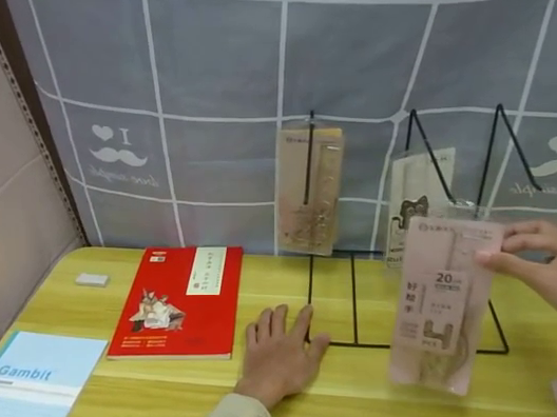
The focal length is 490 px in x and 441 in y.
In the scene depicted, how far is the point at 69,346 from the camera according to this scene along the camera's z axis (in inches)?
25.79

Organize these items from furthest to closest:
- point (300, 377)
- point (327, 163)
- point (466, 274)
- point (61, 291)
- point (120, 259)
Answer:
point (120, 259) → point (61, 291) → point (327, 163) → point (300, 377) → point (466, 274)

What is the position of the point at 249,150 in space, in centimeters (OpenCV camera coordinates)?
(-4.0, -8.8, 66.9)

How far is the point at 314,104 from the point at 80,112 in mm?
327

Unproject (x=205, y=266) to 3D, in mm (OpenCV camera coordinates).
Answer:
(-116, 104, 779)

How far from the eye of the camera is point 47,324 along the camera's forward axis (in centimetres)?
68.8

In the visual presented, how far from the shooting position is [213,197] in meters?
0.74

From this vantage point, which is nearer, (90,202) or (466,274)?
(466,274)

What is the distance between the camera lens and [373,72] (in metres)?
0.59

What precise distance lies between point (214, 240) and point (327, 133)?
297mm

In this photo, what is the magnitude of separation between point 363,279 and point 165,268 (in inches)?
12.29

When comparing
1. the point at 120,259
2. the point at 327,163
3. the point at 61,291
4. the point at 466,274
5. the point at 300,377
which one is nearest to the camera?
the point at 466,274

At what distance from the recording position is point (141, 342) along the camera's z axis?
65.5 centimetres

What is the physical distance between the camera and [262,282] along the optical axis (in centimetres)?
74.9

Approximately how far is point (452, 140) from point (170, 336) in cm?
48.0

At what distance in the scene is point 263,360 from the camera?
0.58 m

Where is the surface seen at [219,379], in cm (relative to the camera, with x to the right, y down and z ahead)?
(-7.4, 23.9, 60.7)

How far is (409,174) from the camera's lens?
0.58 m

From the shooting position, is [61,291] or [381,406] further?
[61,291]

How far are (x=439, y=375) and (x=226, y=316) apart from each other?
294mm

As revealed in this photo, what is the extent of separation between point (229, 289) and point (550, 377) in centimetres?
43.2

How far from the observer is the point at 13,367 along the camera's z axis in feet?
2.07

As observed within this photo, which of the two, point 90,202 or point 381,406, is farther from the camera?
point 90,202
